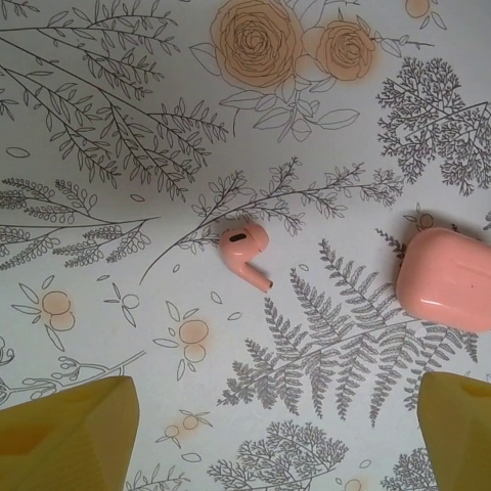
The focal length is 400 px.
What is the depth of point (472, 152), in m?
0.202
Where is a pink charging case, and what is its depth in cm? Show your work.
Position in the image: (456, 278)
Edge pixels: (441, 323), (471, 237)
Size in the image = √((471 − 441)² + (323 − 237)²) = 91 px
Real size ≈ 4.3 cm
Distance from the camera = focal length × real size ÷ size in the image = 400 × 4.3 ÷ 91 = 18.9 cm
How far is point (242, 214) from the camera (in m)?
0.178
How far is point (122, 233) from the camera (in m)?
0.167
